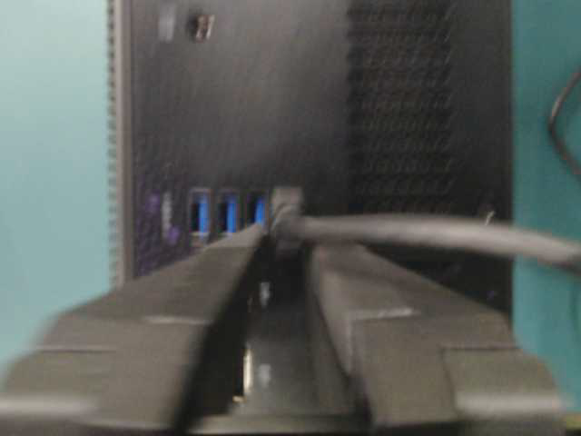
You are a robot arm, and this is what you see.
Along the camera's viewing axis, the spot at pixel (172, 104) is 17.1cm out.
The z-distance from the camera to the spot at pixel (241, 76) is 17.1cm.
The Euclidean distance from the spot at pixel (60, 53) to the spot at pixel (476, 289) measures 27.5cm.
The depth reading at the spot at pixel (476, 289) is 18.0cm.
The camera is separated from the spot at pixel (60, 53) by 34.1cm.
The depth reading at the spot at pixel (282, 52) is 17.1cm.
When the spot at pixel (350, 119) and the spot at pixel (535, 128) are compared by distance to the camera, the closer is the spot at pixel (350, 119).
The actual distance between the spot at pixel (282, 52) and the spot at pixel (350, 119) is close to 2.8cm.
